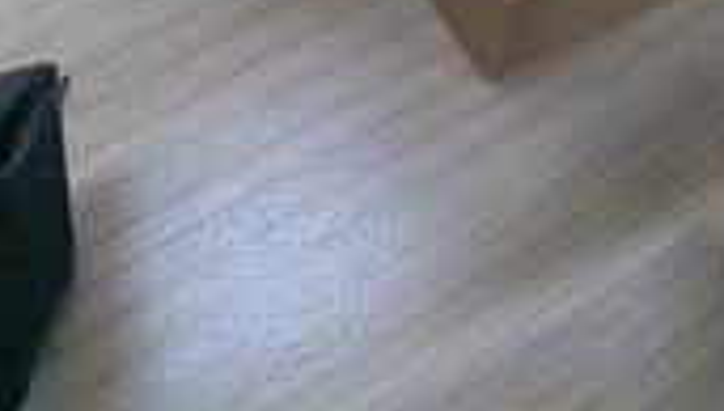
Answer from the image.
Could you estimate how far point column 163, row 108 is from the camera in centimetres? Approximately 11.2 cm
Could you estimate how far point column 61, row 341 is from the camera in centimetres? Approximately 10.2 cm
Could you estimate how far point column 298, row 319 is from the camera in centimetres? Approximately 10.4 cm
